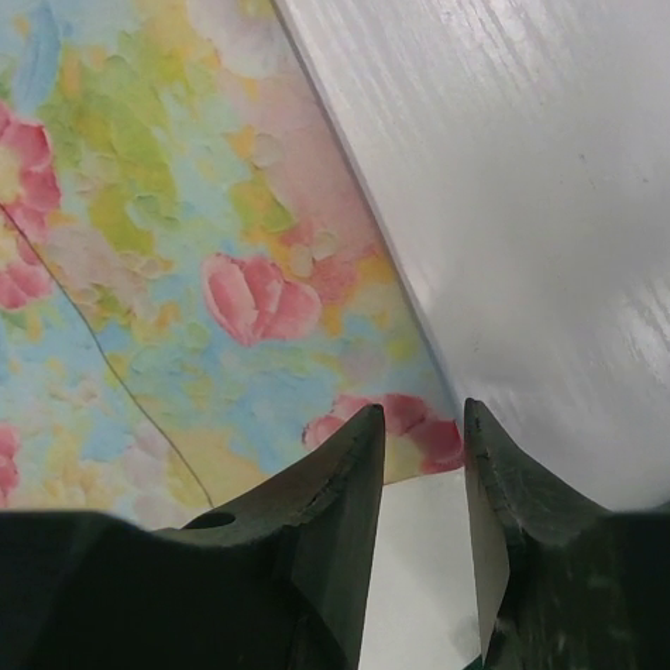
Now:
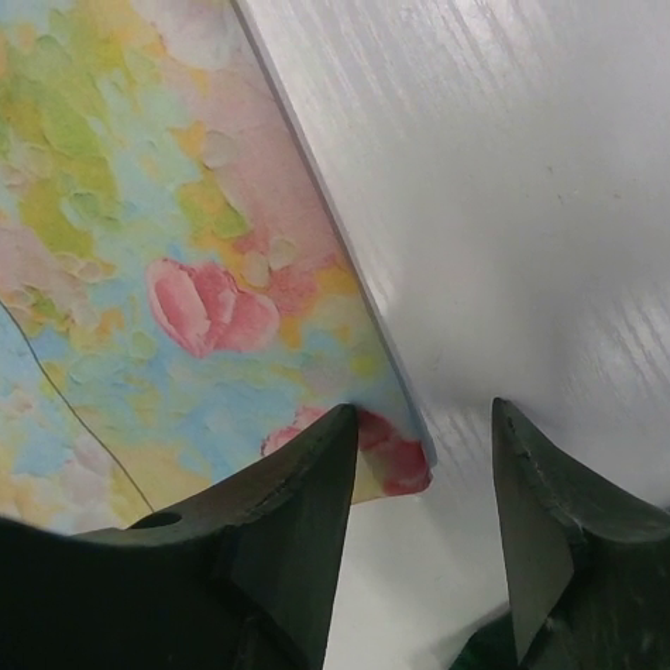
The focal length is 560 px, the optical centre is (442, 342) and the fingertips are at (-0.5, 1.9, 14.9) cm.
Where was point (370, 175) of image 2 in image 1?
[409, 169]
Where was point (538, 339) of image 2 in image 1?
[571, 319]
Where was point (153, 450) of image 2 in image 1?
[205, 435]
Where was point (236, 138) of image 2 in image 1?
[282, 140]
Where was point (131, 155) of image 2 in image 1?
[189, 159]
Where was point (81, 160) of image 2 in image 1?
[144, 165]
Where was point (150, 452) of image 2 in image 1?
[203, 437]
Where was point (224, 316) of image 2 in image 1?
[271, 306]
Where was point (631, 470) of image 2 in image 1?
[668, 443]
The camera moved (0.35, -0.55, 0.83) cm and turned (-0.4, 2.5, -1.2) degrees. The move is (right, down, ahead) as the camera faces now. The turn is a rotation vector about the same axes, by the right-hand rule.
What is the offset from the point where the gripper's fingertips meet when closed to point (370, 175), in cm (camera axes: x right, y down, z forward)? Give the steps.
Match in image 1: (409, 169)
Lens distortion: small
Without the rotation = (409, 169) rotated by (0.4, -2.5, 1.2) degrees = (388, 163)
Shift in x = 388 - 370 = 18 px
Pixels from centre = 388 - 442 = -54 px
Depth = (focal length * move right - pixels from centre * move ahead) / shift = (560 * 0.35 - (-54) * 0.83) / 18 = (196 - (-44.82)) / 18 = 240.82 / 18 = 13.4 cm
Right of the camera = (x - centre x) * depth / focal length = (370 - 442) * 13.4 / 560 = -1.7 cm
Down from the camera = (y - centre y) * depth / focal length = (175 - 342) * 13.4 / 560 = -4.0 cm
From the fingertips = (right, down, depth) - fingertips = (-1.7, -4.0, 13.4) - (-0.5, 1.9, 14.9) = (-1.2, -5.9, -1.5) cm
Between the fingers? no
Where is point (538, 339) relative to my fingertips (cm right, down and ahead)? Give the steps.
Match in image 1: (571, 319)
Lens distortion: small
Without the rotation = (571, 319) rotated by (0.4, -2.5, 1.2) degrees = (546, 318)
Shift in y = 318 - 339 = -21 px
Pixels from centre = 318 - 342 = -24 px
Depth = (focal length * move down - pixels from centre * move ahead) / shift = (560 * (-0.55) - (-24) * 0.83) / (-21) = (-308 - (-19.92)) / (-21) = -288.08 / (-21) = 13.7 cm
Right of the camera = (x - centre x) * depth / focal length = (538 - 442) * 13.7 / 560 = 2.3 cm
Down from the camera = (y - centre y) * depth / focal length = (339 - 342) * 13.7 / 560 = -0.1 cm
From the fingertips = (right, down, depth) - fingertips = (2.3, -0.1, 13.7) - (-0.5, 1.9, 14.9) = (2.8, -2.0, -1.2) cm
Between the fingers? no
